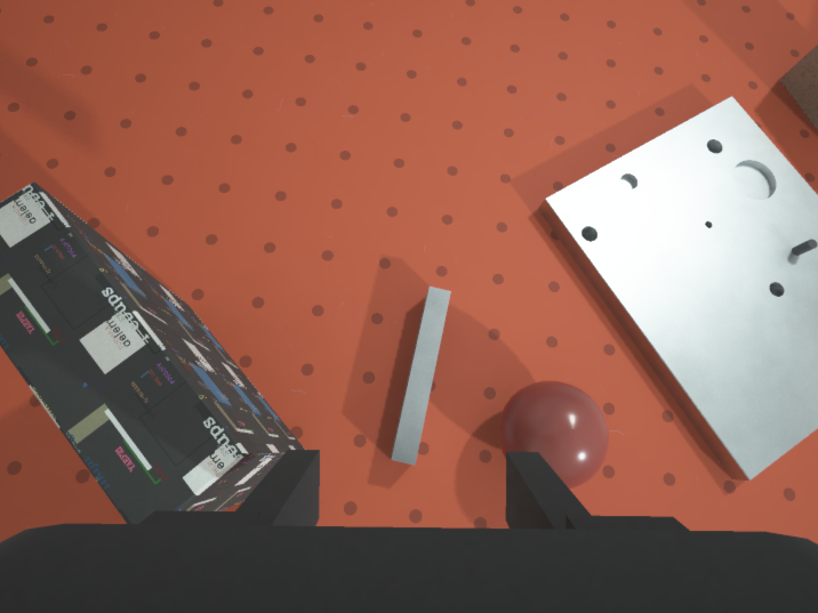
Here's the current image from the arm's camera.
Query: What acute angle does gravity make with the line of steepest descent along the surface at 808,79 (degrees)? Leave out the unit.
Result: 0
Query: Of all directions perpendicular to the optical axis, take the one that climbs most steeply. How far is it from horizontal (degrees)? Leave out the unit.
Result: 17
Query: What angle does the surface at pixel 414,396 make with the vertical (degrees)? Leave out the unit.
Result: 90
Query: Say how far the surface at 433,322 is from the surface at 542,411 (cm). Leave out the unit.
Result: 8
